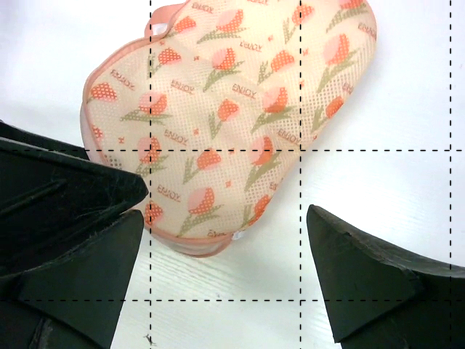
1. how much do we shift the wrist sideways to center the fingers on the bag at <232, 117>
right: 0.005 meters
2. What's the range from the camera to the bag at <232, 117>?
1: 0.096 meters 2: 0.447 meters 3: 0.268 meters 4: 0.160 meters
3
